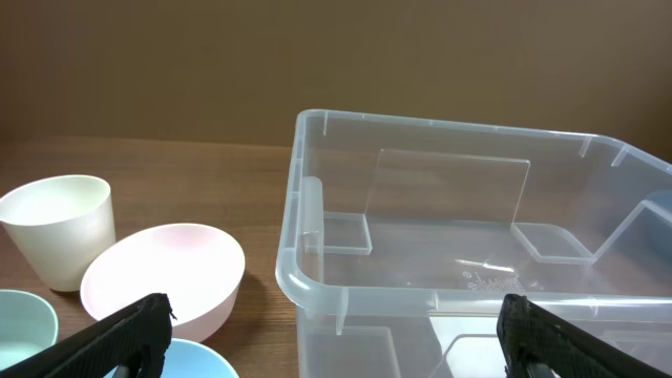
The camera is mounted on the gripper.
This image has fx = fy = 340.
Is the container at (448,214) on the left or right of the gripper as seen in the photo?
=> It's right for the container at (448,214).
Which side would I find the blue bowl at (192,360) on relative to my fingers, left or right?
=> Left!
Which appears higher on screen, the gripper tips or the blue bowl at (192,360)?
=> The gripper tips are higher in the photo.
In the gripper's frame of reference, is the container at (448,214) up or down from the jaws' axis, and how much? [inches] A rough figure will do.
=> Shift 6 in down.
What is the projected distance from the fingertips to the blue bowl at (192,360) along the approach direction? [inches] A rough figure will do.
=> Approx. 3 in.
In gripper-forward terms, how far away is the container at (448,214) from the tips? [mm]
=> Close to 318 mm.
